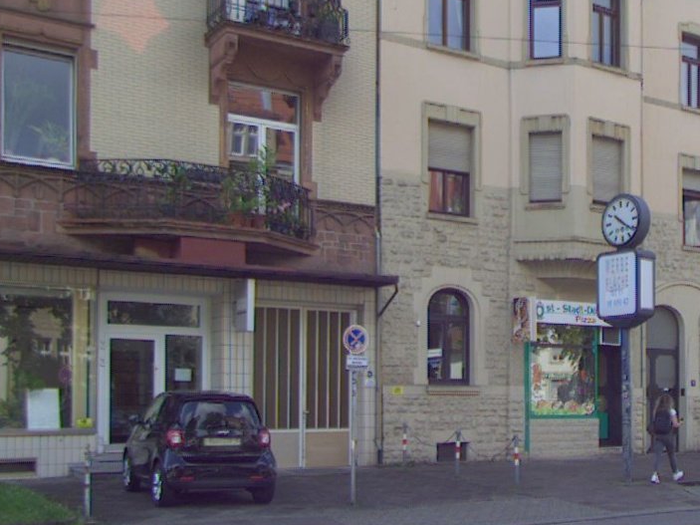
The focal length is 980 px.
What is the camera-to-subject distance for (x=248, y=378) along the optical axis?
19.0 m

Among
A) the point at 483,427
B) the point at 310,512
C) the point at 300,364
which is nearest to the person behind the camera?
the point at 310,512

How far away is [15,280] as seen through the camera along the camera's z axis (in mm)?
17647

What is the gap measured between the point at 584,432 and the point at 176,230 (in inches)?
417

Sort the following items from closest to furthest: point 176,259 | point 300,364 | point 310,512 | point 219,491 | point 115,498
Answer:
point 310,512 < point 115,498 < point 219,491 < point 176,259 < point 300,364

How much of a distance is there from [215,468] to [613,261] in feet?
27.2

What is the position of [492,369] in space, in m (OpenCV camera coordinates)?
(3.15, 2.24, 21.35)

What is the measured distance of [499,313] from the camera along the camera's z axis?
21550mm

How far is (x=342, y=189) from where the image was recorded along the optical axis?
2009 centimetres

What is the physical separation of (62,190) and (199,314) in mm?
3257

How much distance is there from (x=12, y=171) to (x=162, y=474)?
20.8ft

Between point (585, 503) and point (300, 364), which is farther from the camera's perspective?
point (300, 364)

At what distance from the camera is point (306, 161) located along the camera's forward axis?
64.8ft

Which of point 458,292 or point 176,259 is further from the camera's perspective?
point 458,292

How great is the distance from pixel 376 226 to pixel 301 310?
2.33 meters

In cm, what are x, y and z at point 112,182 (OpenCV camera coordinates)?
(-406, -129, 1788)

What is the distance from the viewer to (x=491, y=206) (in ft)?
71.1

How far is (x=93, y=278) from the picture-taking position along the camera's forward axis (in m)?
17.9

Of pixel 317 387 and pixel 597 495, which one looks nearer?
pixel 597 495

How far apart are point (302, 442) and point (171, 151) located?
5777 millimetres

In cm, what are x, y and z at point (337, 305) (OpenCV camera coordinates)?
(-22, 85, 2002)

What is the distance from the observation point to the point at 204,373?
1897cm

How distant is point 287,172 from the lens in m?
20.0
